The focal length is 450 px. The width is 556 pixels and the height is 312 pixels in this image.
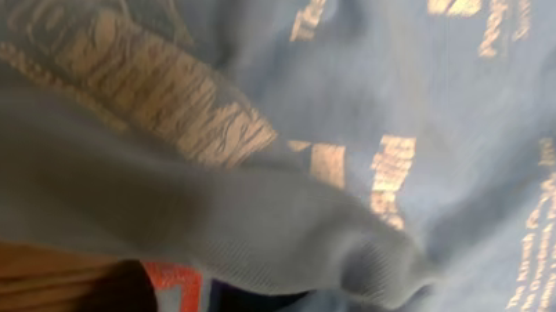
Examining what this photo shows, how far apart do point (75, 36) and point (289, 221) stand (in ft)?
0.219

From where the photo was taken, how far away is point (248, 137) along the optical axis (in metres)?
0.121

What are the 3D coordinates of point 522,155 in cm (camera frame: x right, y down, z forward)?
(8.9, 0.0, 16.5)

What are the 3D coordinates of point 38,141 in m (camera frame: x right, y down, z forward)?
(-0.053, -0.003, 0.099)

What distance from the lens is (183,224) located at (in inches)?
3.91

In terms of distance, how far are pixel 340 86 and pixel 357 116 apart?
12 mm

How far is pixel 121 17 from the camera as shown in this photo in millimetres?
120

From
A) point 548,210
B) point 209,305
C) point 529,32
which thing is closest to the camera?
point 209,305

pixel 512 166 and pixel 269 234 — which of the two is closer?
pixel 269 234

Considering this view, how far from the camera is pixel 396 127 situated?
0.490 ft

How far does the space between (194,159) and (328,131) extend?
49 millimetres

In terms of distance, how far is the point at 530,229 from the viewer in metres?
0.176

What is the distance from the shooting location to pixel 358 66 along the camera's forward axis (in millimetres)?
140

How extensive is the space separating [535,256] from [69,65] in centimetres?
18.2

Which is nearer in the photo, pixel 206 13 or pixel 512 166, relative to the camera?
pixel 206 13

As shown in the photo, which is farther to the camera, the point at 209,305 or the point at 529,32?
the point at 529,32

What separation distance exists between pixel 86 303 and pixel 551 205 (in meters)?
0.174

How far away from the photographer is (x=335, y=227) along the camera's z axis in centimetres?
11.5

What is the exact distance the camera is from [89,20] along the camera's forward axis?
0.351 ft

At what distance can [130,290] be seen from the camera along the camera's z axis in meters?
0.142

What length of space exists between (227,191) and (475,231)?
110mm

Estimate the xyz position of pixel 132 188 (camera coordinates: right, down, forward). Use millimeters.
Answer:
(-33, 7, 100)

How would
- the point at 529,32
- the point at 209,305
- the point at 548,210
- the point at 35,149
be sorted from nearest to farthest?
the point at 35,149, the point at 209,305, the point at 529,32, the point at 548,210
